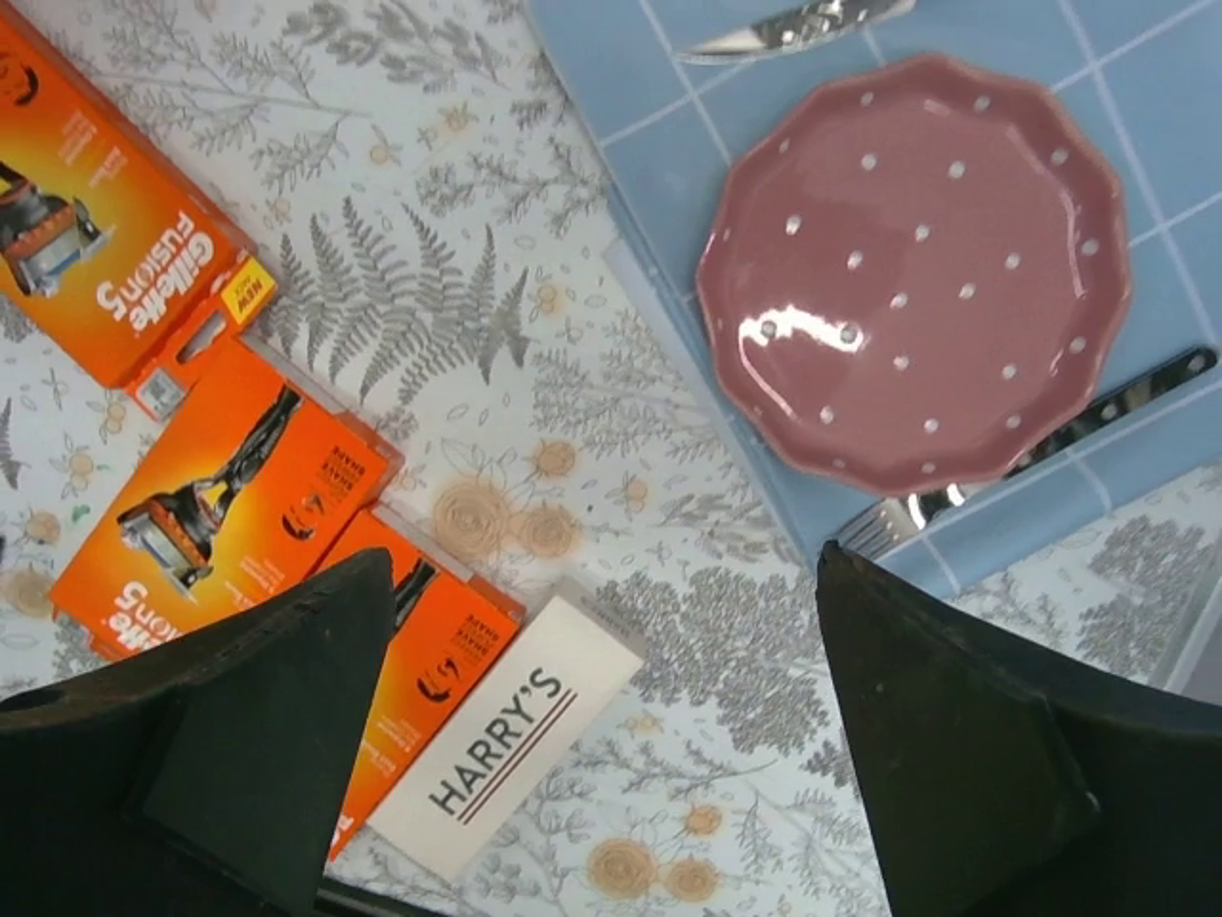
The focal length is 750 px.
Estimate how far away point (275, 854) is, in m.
0.10
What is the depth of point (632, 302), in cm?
37.3
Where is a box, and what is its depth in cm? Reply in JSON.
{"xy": [575, 654], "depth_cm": 37.1}
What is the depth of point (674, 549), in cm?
39.5
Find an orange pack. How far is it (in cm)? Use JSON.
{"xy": [455, 621], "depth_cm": 38.1}
